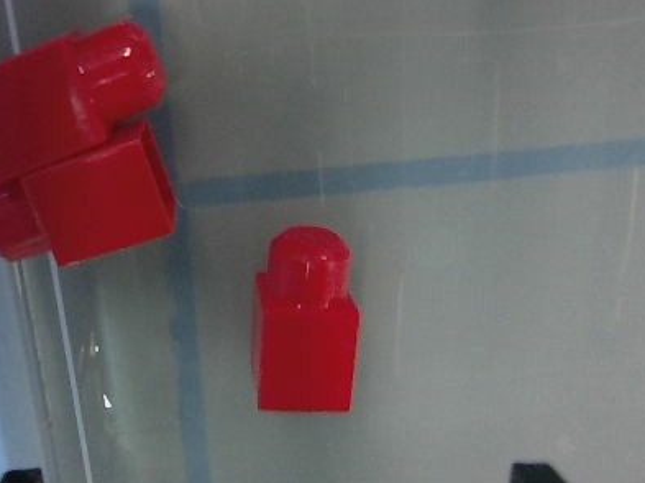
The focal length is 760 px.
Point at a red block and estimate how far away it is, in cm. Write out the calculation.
Position in the image: (304, 329)
Edge pixels: (306, 227), (306, 411)
Apparent size = 411 − 227 = 184 px
Physical size ≈ 5.9 cm
Depth = focal length × physical size ÷ apparent size = 760 × 5.9 ÷ 184 = 24.4 cm
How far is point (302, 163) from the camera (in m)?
0.26
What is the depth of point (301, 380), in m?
0.24
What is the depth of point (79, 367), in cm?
28.0
